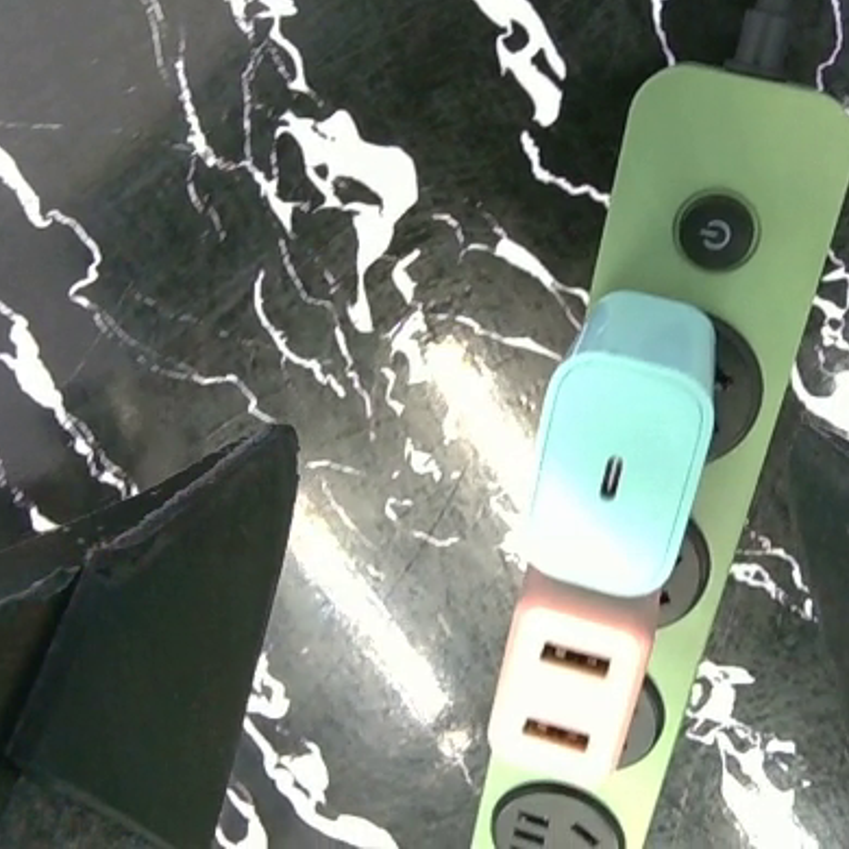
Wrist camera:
Q: To shift the view from the socket toward the pink adapter, should the camera pan left or right?
A: left
Q: Numbering the items starting from the image's right edge, which gets number 1, the socket or the pink adapter?
A: the socket
Q: If the photo were a map with north at the top, would the pink adapter be south of the round switch?
A: yes
Q: If someone viewed this photo upside down, would the pink adapter look higher than the light-blue plug to them?
A: yes
Q: If the arm reached for the image centre instead of the round switch, which way would it be off from the round switch, left or right?
A: left
Q: Trimming the image from the top edge downward, which of the light-blue plug or the round switch stays visible longer?
A: the light-blue plug
